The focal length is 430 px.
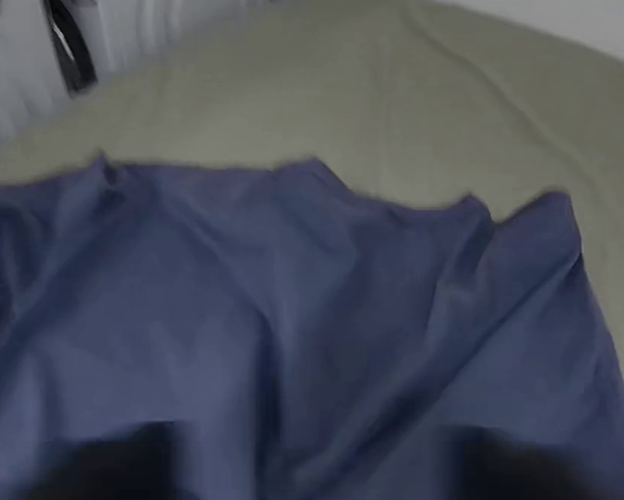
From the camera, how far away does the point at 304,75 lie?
0.51m

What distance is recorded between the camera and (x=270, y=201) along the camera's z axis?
1.064ft

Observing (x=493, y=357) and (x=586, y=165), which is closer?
(x=493, y=357)

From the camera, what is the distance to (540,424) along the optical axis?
204 mm

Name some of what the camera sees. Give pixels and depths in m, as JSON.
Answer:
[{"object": "shirt", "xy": [277, 311], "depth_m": 0.257}]

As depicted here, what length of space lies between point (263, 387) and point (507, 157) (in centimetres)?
32.0

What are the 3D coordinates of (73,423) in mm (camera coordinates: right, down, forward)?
(-140, 102, 213)

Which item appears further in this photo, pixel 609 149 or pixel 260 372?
pixel 609 149

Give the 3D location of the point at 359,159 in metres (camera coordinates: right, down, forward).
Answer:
(0.042, -0.082, 0.379)

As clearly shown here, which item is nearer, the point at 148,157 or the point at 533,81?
the point at 148,157

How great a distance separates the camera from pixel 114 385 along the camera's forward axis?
0.23 meters

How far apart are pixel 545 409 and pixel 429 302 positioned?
9.9cm

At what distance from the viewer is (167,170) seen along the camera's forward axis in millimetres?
368

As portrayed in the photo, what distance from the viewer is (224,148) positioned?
1.290 feet

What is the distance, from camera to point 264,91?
0.47m

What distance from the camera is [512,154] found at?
0.39m

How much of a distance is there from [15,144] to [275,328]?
411 mm

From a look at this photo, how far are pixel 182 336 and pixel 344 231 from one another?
13.1cm
